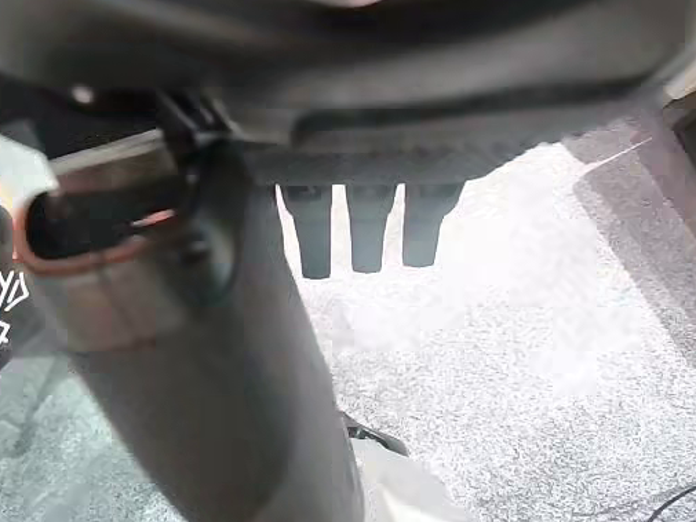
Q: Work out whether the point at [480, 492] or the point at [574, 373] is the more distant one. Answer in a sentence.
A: The point at [574, 373] is further.
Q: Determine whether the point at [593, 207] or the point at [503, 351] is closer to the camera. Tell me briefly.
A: the point at [503, 351]
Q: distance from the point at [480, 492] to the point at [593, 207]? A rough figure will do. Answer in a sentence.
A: It comes to 49 centimeters.
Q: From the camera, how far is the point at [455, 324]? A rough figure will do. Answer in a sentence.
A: It's about 61 centimeters away.
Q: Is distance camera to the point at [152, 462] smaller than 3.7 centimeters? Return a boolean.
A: false
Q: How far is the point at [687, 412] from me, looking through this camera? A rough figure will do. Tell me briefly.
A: 57 centimeters, roughly.
